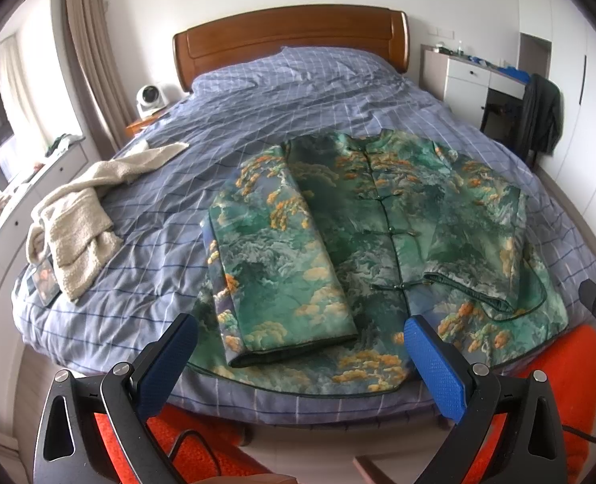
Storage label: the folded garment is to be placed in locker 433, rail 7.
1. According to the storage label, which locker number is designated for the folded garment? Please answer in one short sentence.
The designated locker is number 433.
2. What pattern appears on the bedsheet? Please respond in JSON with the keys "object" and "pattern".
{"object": "bedsheet", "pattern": "checked lines"}
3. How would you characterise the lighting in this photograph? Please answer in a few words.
Bright, with light from the left.
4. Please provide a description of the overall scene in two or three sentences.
The photograph shows a bedroom with a large bed on which a green patterned jacket has been laid out, with a cream-coloured cloth near the left edge. White furniture stands on both sides of the room, and curtains hang on the left. Two dark gripper fingers with blue pads are visible in the foreground.
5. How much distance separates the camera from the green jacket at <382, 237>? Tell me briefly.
The green jacket at <382, 237> sits about 347 millimetres away.
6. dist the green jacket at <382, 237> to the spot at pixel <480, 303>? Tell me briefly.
Looks like 173 millimetres.
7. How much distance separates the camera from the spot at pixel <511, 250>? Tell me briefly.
The camera is 266 millimetres from the spot at pixel <511, 250>.
